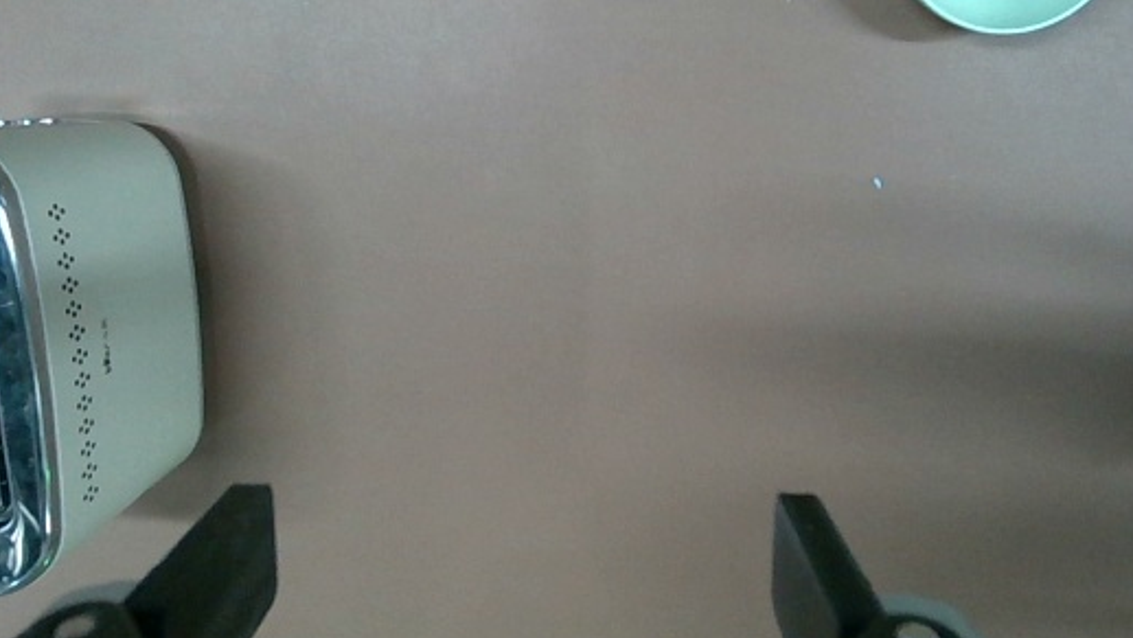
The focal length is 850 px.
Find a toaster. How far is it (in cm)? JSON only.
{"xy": [33, 283], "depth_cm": 42.9}
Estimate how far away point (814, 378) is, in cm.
58.2
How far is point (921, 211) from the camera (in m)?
0.561
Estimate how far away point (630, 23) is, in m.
0.556
